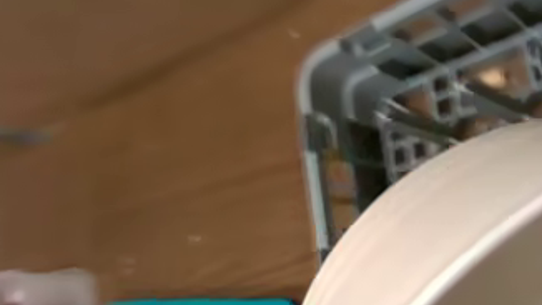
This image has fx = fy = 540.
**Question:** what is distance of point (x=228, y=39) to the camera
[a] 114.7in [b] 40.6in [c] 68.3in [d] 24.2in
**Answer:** d

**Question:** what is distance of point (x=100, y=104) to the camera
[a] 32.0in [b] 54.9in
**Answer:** a

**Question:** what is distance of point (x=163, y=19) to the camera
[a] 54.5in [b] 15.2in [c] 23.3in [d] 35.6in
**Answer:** c

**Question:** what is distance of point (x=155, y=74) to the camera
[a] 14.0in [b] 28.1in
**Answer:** b

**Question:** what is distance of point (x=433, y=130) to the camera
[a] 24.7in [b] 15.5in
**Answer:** b

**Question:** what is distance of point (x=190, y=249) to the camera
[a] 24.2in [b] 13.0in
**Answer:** a

